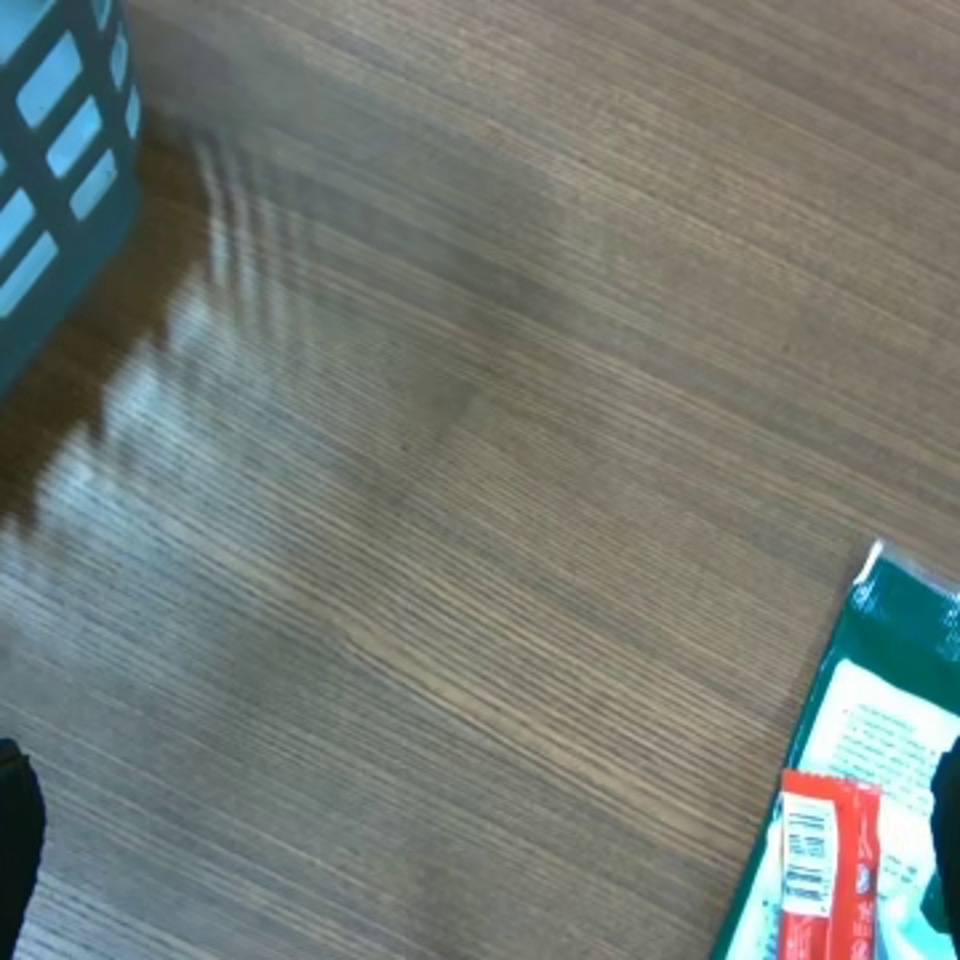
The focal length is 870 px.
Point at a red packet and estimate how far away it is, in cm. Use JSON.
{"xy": [830, 852], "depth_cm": 27.3}
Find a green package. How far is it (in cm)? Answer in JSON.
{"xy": [945, 668], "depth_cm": 29.3}
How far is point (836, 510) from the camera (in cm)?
30.8
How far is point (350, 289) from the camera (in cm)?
31.2
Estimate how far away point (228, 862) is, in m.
0.26
